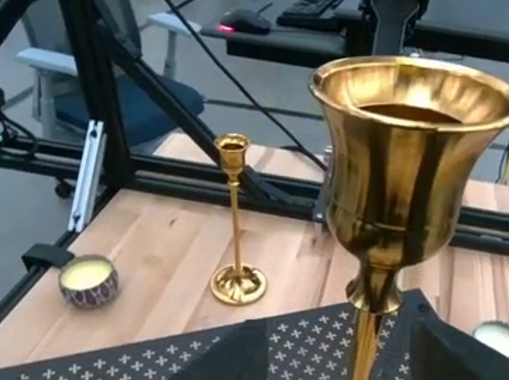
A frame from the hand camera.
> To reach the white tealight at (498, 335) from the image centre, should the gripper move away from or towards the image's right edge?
towards
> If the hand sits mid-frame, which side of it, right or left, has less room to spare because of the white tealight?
right
